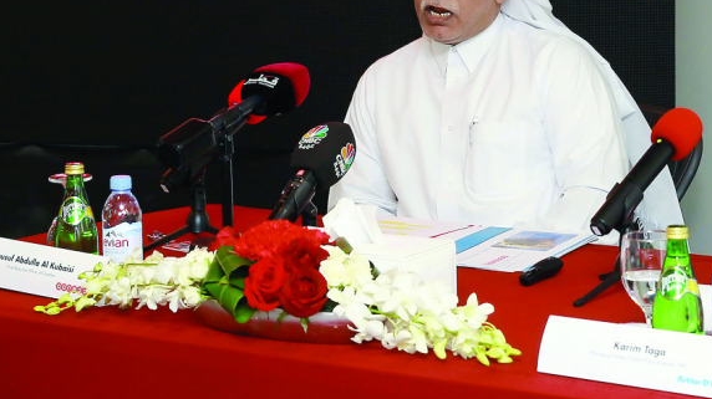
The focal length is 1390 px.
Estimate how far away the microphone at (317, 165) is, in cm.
238.7
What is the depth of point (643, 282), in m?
2.160
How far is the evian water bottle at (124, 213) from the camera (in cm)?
243.0
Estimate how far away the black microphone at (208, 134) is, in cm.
265.4
